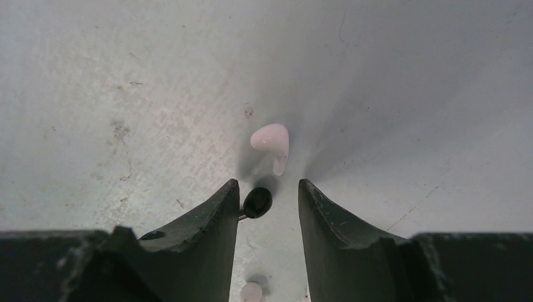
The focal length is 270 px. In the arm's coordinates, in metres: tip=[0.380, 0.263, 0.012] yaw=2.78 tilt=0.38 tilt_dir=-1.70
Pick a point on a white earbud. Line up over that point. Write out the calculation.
White earbud: pixel (269, 139)
Going straight down, the gripper lands at: (268, 178)
Gap right in the picture ≈ 0.002 m
Gap up in the picture ≈ 0.026 m
Picture right, in the arm's axes = (cos(yaw), sin(yaw)) = (cos(2.78), sin(2.78)) = (-0.935, 0.354)
Picture up, in the arm's axes = (-sin(yaw), cos(yaw)) = (-0.354, -0.935)
Move = gap right · picture right + gap up · picture up = 0.002 · (-0.935, 0.354) + 0.026 · (-0.354, -0.935) = (-0.011, -0.024) m
Goal = tip + move = (0.380, 0.263) + (-0.011, -0.024) = (0.369, 0.239) m
Length of the move = √((-0.011)² + (-0.024)²) = 0.026 m
Lined up before moving (within 0.02 m)? 0.026 ≥ 0.02, so no
